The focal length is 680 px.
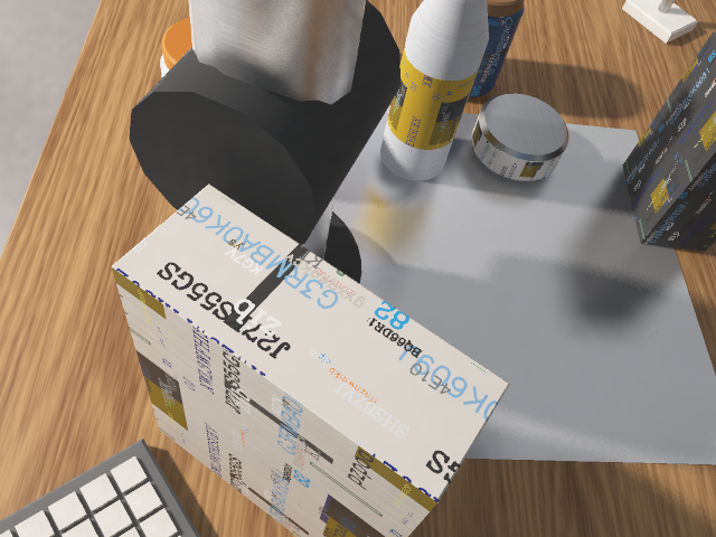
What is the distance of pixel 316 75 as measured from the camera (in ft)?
1.024

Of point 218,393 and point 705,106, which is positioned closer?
point 218,393

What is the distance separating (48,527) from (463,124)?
1.561 ft

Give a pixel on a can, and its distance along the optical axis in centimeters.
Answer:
[519,137], 60.4 centimeters

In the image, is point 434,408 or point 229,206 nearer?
point 434,408

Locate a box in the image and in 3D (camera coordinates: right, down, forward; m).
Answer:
(297, 375), at (-0.024, 0.043, 0.274)

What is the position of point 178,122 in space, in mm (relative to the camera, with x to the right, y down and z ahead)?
(-85, -69, 324)

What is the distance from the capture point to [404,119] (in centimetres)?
55.4

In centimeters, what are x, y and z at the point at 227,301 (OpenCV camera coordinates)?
(-5.5, 1.4, 28.8)

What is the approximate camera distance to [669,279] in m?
0.583

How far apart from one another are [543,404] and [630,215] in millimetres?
221

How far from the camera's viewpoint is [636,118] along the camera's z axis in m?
0.696

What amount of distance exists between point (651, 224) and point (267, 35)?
421 millimetres

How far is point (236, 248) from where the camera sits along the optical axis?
30.3 centimetres

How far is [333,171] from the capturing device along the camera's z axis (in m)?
0.341

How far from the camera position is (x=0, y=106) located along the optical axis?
1767mm

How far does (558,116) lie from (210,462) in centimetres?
42.9

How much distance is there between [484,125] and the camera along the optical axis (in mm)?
607
